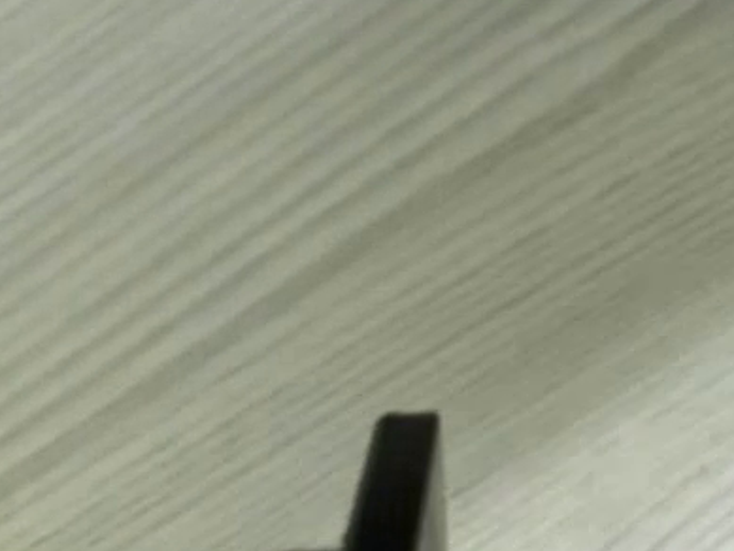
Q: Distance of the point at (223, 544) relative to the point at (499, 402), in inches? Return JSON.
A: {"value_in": 2.6}
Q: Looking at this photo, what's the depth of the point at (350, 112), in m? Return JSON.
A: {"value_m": 0.291}
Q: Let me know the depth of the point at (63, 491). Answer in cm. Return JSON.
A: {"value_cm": 30.5}
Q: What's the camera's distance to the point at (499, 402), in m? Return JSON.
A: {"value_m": 0.291}
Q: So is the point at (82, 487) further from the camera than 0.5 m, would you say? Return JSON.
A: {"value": false}
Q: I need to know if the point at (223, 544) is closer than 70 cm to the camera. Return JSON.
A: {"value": true}
